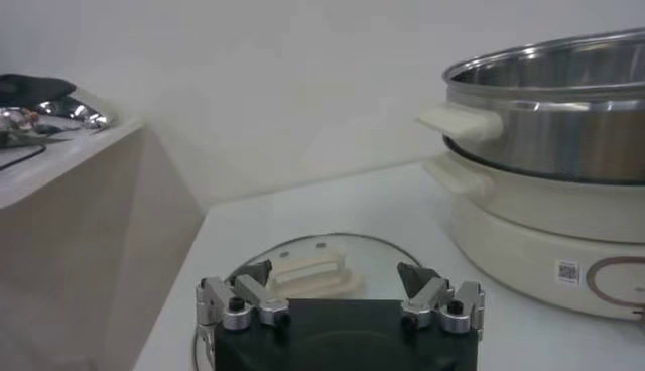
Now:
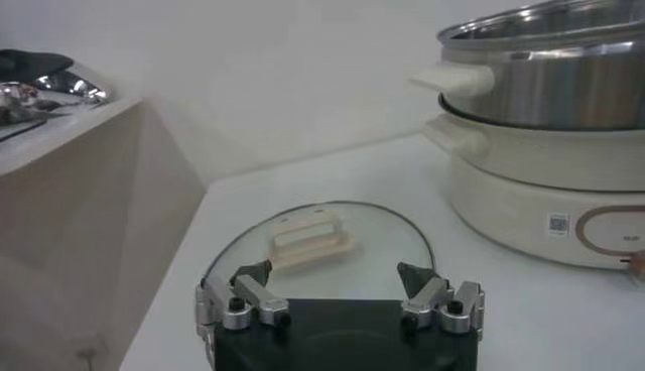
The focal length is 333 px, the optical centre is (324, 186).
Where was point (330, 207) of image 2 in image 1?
[331, 239]
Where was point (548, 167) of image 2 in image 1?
[557, 215]
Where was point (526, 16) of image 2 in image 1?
[530, 54]
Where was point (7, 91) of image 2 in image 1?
[6, 114]
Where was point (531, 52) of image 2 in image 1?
[538, 103]
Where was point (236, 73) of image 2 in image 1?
[238, 99]
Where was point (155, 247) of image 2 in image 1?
[151, 271]
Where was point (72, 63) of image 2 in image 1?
[74, 88]
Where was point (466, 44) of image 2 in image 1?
[472, 89]
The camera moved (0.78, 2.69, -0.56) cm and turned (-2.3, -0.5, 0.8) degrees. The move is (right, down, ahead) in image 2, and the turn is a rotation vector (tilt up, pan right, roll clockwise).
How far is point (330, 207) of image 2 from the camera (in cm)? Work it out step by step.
In image 1: (331, 239)
Lens distortion: small
With the camera's turn undone = (331, 239) rotated by (2.3, 0.5, -0.8) degrees = (335, 225)
Parallax in y = 225 − 207 = 18 px
Pixels from centre = 225 − 186 = 39 px
Depth = (focal length × move down − pixels from centre × move ahead) ÷ parallax = (333 × 2.69 − 39 × (-0.56)) ÷ 18 = (895.77 − (-21.84)) ÷ 18 = 917.61 ÷ 18 = 51.0 cm
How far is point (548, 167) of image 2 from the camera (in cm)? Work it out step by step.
In image 1: (557, 215)
Lens distortion: small
With the camera's turn undone = (557, 215) rotated by (2.3, 0.5, -0.8) degrees = (561, 198)
Parallax in y = 198 − 167 = 31 px
Pixels from centre = 198 − 186 = 12 px
Depth = (focal length × move down − pixels from centre × move ahead) ÷ parallax = (333 × 2.69 − 12 × (-0.56)) ÷ 31 = (895.77 − (-6.72)) ÷ 31 = 902.49 ÷ 31 = 29.1 cm
